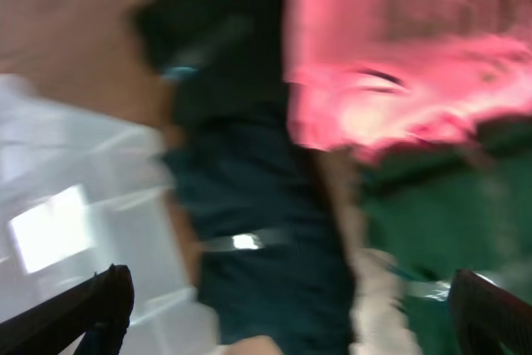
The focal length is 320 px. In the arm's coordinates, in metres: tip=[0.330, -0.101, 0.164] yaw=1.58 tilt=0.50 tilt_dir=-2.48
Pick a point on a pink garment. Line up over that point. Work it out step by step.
Pink garment: pixel (422, 79)
Where the gripper would land: (358, 212)
Gap right in the picture ≈ 0.044 m
Gap up in the picture ≈ 0.093 m
Picture right, in the arm's axes = (cos(yaw), sin(yaw)) = (cos(1.58), sin(1.58)) = (-0.009, 1.000)
Picture up, in the arm's axes = (-sin(yaw), cos(yaw)) = (-1.000, -0.009)
Move = gap right × picture right + gap up × picture up = 0.044 × (-0.009, 1.000) + 0.093 × (-1.000, -0.009) = (-0.093, 0.043) m
New position = tip + move = (0.330, -0.101) + (-0.093, 0.043) = (0.237, -0.058) m
Distance to move = √((-0.093)² + 0.043²) = 0.102 m
Lined up to begin with (within 0.02 m)? 0.102 ≥ 0.02, so no
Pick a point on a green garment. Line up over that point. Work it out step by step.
Green garment: pixel (461, 208)
Where the gripper would land: (358, 212)
Gap right in the picture ≈ 0.068 m
Gap up in the picture ≈ 0.011 m
Picture right, in the arm's axes = (cos(yaw), sin(yaw)) = (cos(1.58), sin(1.58)) = (-0.009, 1.000)
Picture up, in the arm's axes = (-sin(yaw), cos(yaw)) = (-1.000, -0.009)
Move = gap right × picture right + gap up × picture up = 0.068 × (-0.009, 1.000) + 0.011 × (-1.000, -0.009) = (-0.012, 0.068) m
New position = tip + move = (0.330, -0.101) + (-0.012, 0.068) = (0.318, -0.033) m
Distance to move = √((-0.012)² + 0.068²) = 0.069 m
Lined up to begin with (within 0.02 m)? 0.069 ≥ 0.02, so no
